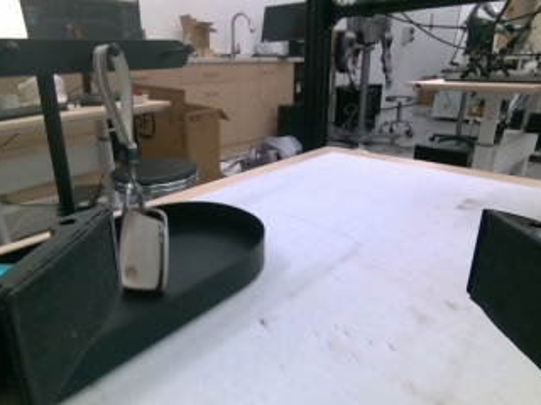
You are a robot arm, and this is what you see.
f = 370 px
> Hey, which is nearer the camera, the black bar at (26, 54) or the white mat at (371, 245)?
The black bar.
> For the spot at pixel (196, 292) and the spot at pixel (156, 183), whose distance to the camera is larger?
The spot at pixel (156, 183).
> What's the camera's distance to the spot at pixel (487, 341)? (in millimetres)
250 millimeters.
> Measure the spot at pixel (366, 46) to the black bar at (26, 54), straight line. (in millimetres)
3624 millimeters.
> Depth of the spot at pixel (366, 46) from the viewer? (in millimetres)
3430 millimeters.
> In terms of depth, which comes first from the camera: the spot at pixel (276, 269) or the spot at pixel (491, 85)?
The spot at pixel (276, 269).
